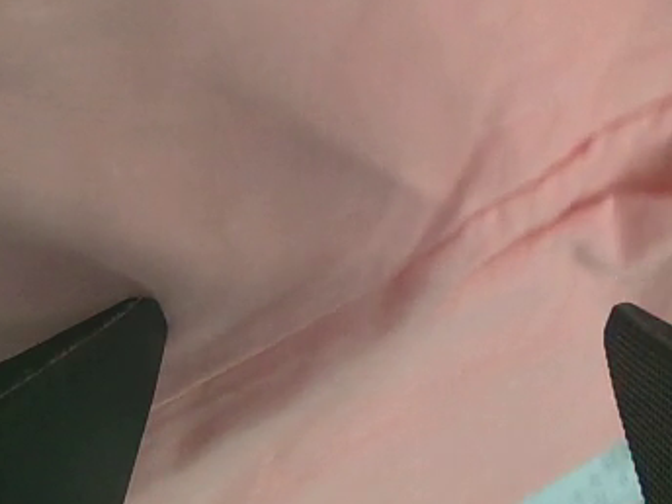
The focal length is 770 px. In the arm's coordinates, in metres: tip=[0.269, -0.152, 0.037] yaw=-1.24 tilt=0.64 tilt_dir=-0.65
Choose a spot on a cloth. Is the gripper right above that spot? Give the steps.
Cloth: at (358, 45)
Spot straight below the gripper: (326, 266)
Error right in the picture ≈ 0.009 m
Error up in the picture ≈ 0.047 m
Picture right, in the arm's axes = (cos(yaw), sin(yaw)) = (cos(-1.24), sin(-1.24)) = (0.325, -0.946)
Picture up, in the arm's axes = (-sin(yaw), cos(yaw)) = (0.946, 0.325)
Move = error right · picture right + error up · picture up = 0.009 · (0.325, -0.946) + 0.047 · (0.946, 0.325) = (0.047, 0.007) m
New position = tip + move = (0.269, -0.152) + (0.047, 0.007) = (0.316, -0.145) m
Length of the move = √(0.047² + 0.007²) = 0.048 m
Lined up (within 0.02 m)? 0.048 ≥ 0.02, so no
